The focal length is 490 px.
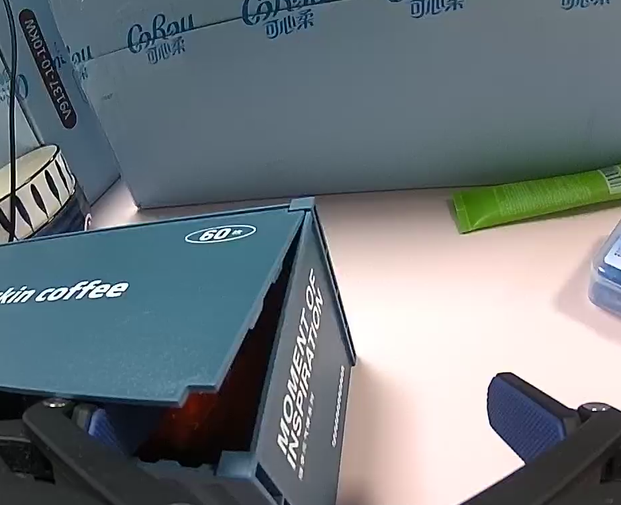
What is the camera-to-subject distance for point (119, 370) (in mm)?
106

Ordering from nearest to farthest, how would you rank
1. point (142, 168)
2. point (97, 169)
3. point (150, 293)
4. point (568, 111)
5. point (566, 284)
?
point (150, 293) < point (566, 284) < point (568, 111) < point (142, 168) < point (97, 169)

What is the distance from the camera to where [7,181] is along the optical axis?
0.378 meters

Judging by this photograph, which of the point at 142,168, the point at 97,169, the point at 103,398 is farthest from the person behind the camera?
the point at 97,169

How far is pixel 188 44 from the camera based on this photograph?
0.974 feet

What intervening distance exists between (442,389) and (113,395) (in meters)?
0.159

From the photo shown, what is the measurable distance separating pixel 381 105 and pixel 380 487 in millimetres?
219

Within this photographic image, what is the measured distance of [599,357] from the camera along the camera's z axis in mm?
204

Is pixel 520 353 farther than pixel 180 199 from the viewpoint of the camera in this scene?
No

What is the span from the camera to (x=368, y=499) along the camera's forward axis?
183mm

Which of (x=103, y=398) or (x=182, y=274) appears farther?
(x=182, y=274)

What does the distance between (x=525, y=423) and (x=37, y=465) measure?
107 mm

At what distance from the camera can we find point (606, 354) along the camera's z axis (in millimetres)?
204

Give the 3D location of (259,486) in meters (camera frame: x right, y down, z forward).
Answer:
(-0.012, 0.055, 0.107)

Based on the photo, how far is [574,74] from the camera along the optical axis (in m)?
0.254

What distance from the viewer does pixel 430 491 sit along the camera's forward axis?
180 mm

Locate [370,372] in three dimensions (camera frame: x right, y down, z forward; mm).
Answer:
(29, 57, 232)

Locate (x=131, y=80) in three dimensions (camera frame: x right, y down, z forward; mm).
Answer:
(-127, -121, 323)

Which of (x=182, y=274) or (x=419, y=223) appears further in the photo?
(x=419, y=223)

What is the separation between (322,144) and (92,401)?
25.7 cm

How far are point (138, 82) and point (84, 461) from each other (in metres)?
0.307

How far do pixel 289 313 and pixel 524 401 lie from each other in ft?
0.231

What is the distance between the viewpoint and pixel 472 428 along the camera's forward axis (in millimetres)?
197
